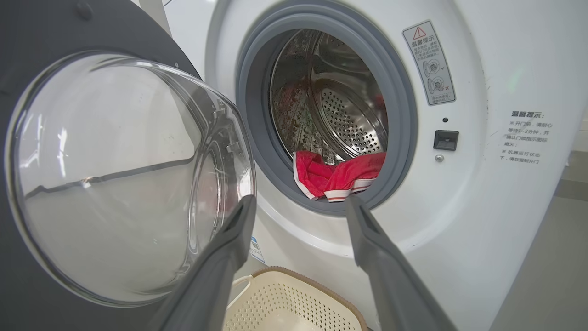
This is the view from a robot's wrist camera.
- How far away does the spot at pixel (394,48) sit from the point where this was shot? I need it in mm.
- The spot at pixel (394,48) sits about 231 mm away.
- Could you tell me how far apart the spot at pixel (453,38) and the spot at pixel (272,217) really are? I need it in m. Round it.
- About 0.42 m apart.
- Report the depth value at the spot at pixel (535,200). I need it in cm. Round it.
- Close to 19 cm.
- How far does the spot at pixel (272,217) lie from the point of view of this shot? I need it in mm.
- Around 489 mm.
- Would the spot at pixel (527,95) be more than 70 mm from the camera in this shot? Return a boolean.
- true
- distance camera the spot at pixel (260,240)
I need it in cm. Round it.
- Its depth is about 55 cm.
